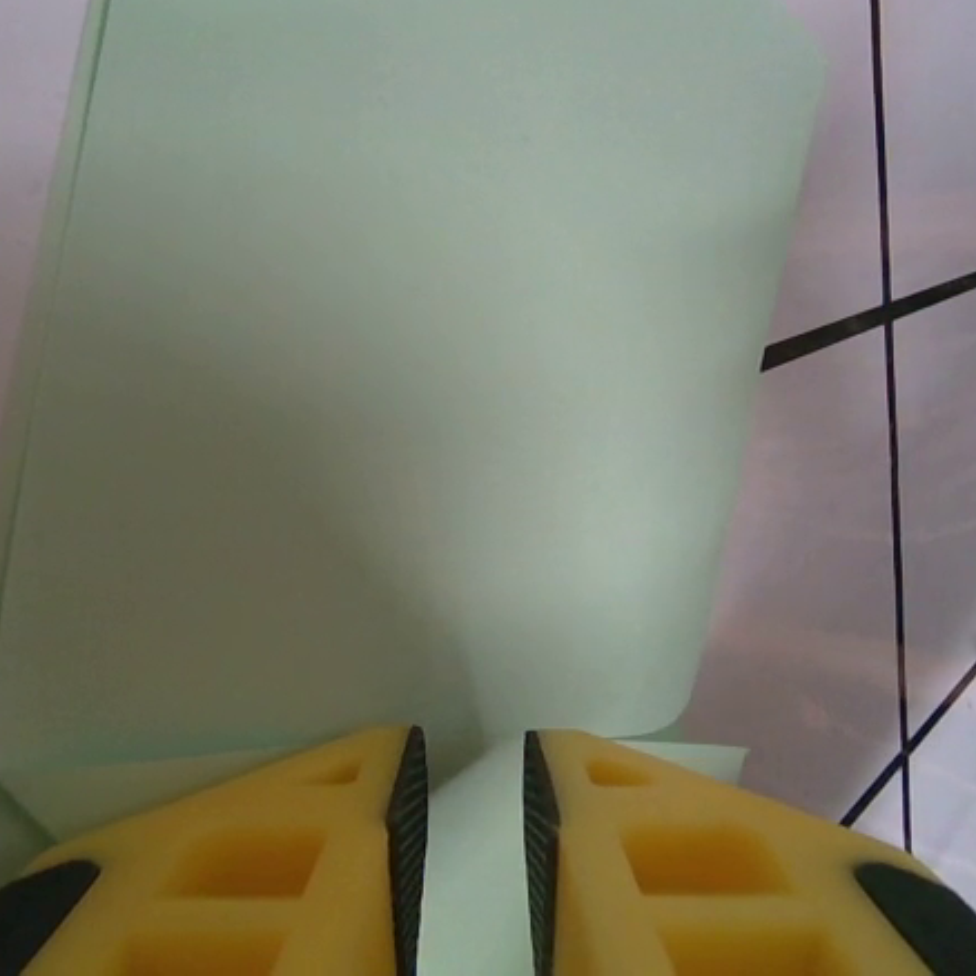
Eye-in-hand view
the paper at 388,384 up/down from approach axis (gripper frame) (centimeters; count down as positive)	-3.6
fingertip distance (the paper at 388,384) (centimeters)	4.2
